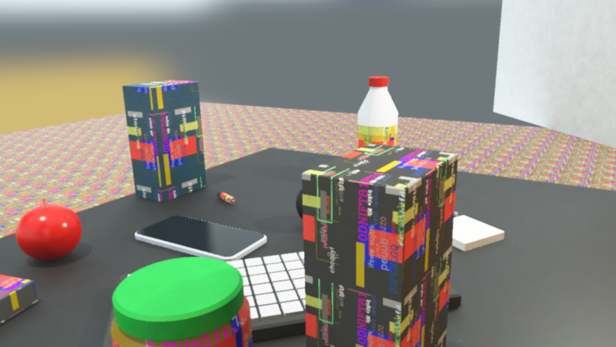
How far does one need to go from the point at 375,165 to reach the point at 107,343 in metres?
0.253

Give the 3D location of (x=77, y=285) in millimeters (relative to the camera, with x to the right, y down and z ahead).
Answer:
(-232, 113, 495)

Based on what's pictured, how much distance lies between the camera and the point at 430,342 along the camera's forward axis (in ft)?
1.026

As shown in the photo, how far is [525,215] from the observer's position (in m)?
0.655

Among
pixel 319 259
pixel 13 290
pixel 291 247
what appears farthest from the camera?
pixel 291 247

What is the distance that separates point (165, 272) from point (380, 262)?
13.0cm

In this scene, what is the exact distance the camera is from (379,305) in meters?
0.264

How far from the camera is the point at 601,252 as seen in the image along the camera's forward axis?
0.540m

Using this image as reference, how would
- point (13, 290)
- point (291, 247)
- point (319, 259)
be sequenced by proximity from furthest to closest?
point (291, 247)
point (13, 290)
point (319, 259)

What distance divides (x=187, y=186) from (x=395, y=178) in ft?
1.870

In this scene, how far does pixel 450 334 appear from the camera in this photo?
1.316 feet

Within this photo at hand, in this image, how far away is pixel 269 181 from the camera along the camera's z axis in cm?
83.0

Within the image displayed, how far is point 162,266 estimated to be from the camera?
302mm

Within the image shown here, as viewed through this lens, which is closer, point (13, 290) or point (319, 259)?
point (319, 259)

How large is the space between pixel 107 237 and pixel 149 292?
1.236 feet

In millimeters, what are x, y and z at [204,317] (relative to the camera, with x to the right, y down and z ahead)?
(-54, 75, 254)

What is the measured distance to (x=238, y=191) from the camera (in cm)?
78.4

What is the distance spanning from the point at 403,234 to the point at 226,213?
46.9cm

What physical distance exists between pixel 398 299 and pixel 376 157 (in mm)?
89

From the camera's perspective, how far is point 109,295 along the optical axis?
0.476m

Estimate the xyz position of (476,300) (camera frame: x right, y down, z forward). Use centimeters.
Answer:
(15.6, 11.7, 45.1)

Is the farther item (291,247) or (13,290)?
(291,247)
